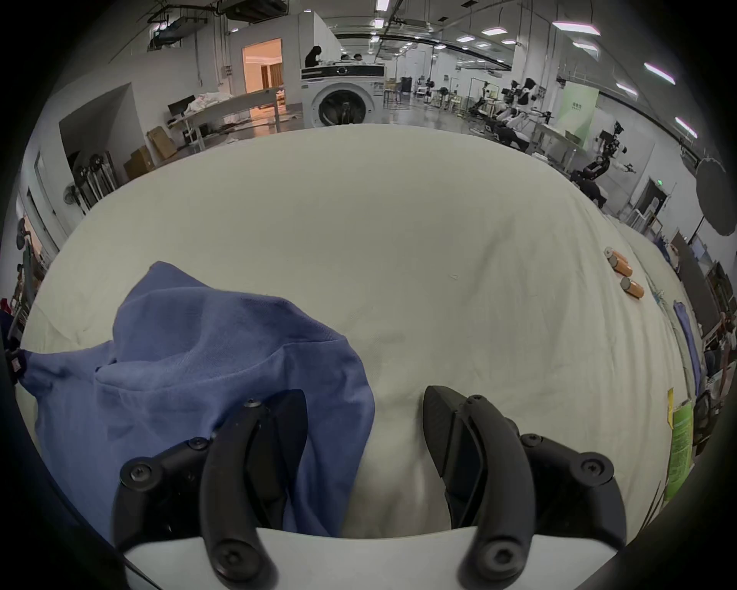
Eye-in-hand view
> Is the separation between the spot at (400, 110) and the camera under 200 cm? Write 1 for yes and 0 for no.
0
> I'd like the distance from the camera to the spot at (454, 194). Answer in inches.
9.3
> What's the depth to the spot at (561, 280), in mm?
170
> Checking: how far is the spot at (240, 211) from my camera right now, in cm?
20.6
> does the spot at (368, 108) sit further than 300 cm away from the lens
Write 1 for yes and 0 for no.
0
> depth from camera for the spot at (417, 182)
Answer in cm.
24.6
